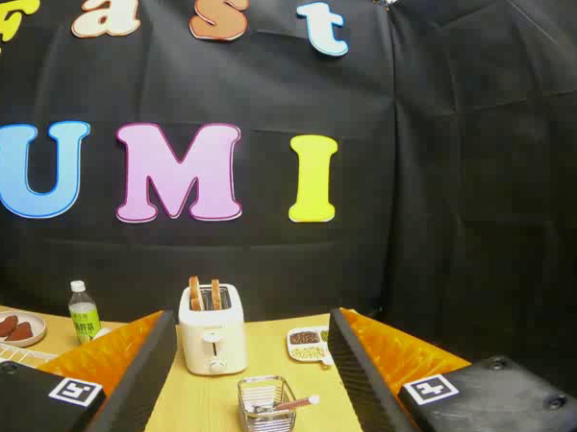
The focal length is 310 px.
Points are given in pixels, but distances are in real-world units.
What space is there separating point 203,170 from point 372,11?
105.5 centimetres

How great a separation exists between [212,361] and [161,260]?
1.285ft

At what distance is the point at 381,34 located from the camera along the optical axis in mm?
1038

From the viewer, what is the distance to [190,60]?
78.4cm

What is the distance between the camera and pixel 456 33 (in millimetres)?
806

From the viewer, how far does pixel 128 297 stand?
77.6 cm

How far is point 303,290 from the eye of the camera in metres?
0.974

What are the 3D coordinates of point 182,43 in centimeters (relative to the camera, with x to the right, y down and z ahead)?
(-31.0, -58.9, 76.8)

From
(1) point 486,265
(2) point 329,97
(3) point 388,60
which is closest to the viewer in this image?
(1) point 486,265

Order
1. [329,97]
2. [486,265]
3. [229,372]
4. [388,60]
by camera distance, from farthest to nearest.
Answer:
[388,60] > [329,97] > [486,265] > [229,372]

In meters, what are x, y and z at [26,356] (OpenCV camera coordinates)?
(-0.550, 0.381, 0.434)

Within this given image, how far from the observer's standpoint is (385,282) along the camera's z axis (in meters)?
1.141

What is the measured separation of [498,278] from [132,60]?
51.83 inches

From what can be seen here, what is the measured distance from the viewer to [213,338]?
0.504 metres

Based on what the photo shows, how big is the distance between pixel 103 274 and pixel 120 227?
165 millimetres

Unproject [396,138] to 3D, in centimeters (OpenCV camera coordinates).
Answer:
(40.3, -31.5, 107.6)

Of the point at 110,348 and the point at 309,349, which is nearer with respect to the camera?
the point at 110,348

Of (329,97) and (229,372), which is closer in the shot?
(229,372)

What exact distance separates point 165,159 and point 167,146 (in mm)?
43

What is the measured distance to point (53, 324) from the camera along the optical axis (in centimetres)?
62.1

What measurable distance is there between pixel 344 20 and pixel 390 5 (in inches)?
13.03

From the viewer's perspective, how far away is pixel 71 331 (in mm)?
610

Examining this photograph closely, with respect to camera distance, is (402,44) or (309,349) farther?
(402,44)
